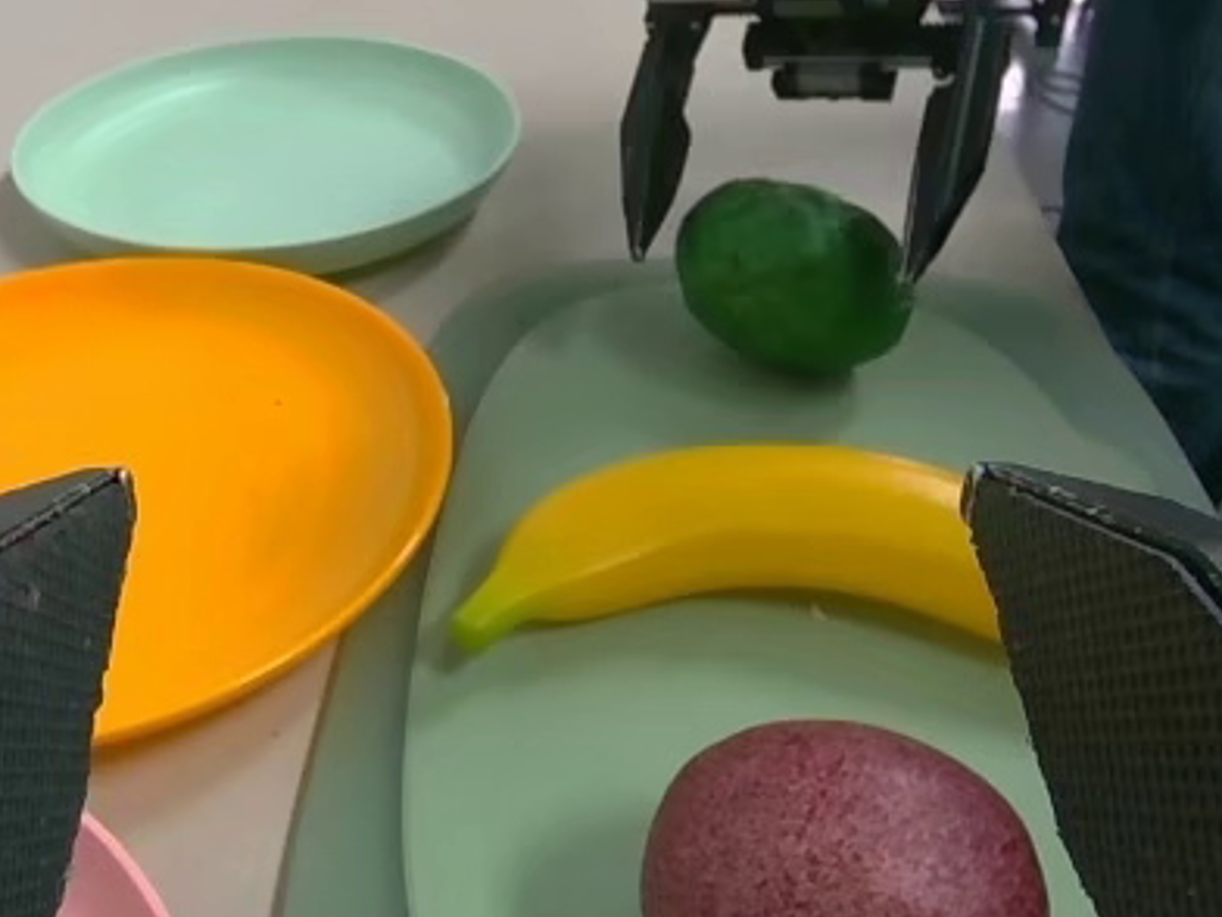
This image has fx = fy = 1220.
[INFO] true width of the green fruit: 2.7 in.
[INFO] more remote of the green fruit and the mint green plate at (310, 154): The mint green plate.
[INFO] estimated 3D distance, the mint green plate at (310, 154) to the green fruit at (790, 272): 8.9 in.
